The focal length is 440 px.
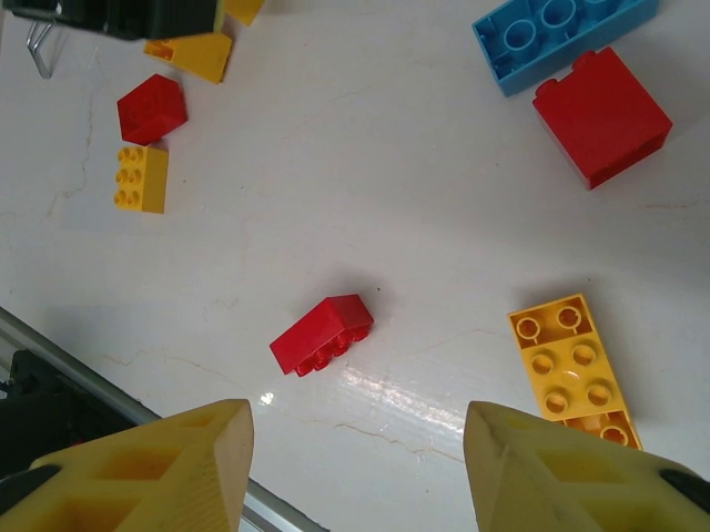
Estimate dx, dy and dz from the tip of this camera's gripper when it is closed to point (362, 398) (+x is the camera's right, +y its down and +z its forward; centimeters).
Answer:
(0.4, 4.1, 15.2)

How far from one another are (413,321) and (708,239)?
0.13 m

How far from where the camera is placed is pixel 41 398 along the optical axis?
36.4 cm

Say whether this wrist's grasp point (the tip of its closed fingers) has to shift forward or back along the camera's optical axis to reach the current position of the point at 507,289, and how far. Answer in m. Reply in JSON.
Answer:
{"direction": "forward", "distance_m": 0.113}

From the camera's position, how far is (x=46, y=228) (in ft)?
1.39

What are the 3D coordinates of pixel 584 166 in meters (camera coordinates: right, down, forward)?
(0.088, -0.038, 0.164)

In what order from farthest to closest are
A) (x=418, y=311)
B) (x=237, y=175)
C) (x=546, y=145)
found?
(x=237, y=175), (x=418, y=311), (x=546, y=145)

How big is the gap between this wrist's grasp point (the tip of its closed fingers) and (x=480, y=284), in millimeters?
137

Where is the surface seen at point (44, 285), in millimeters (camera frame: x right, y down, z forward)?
(-303, 19, 424)

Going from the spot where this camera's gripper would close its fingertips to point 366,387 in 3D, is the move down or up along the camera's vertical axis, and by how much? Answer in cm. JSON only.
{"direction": "down", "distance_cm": 3.5}

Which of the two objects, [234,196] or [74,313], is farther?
[74,313]

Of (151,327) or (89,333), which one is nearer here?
(151,327)

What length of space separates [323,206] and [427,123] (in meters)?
0.08

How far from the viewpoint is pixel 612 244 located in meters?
0.19

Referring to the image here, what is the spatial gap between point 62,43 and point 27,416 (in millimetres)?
340

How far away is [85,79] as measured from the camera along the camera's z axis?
1.285 feet

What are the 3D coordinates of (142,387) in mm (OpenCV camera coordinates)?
(-168, 97, 346)

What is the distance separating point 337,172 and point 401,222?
0.168 feet

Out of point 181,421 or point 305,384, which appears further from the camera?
point 305,384

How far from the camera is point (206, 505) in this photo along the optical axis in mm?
68

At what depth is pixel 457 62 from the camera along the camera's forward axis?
0.22 meters

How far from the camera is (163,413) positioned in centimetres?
33.3

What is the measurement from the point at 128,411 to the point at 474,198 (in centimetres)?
31.8

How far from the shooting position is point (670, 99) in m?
0.18

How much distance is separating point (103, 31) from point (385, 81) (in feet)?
0.45

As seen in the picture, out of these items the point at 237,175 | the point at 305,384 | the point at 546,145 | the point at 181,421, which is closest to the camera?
the point at 181,421

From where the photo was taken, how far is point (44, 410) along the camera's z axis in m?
0.36
